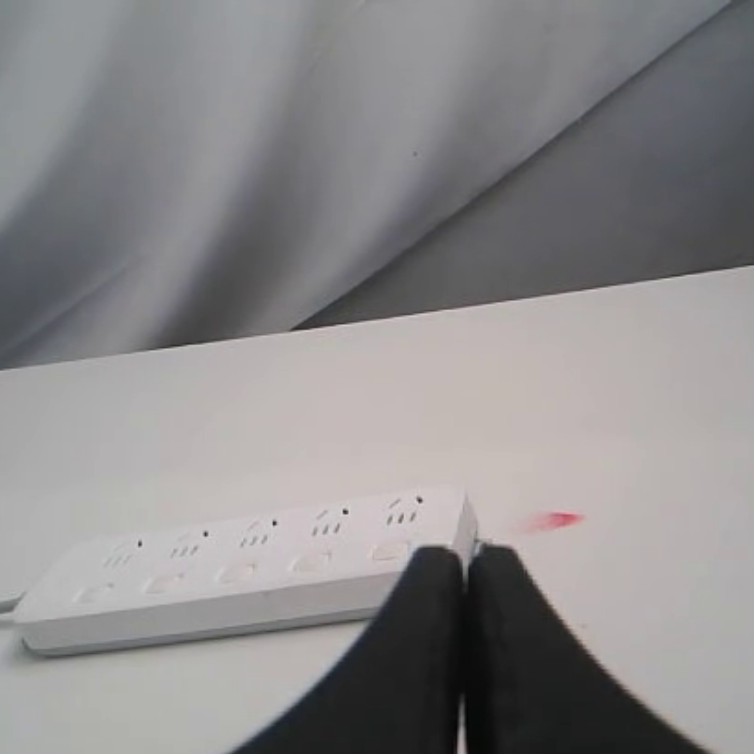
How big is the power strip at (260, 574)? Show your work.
True size: about 24.7 cm
Endpoints: (11, 615), (475, 540)
Size in pixels = sqrt((475 - 11)^2 + (615 - 540)^2) = 470 px
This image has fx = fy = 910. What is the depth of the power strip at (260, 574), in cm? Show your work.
Distance = focal length * true size / size in pixels = 910 * 24.7 / 470 = 47.8 cm
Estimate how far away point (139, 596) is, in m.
0.459
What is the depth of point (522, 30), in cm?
78.1
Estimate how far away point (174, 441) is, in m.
0.679
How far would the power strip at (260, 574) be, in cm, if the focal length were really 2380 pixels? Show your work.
Distance = focal length * true size / size in pixels = 2380 * 24.7 / 470 = 125.1 cm
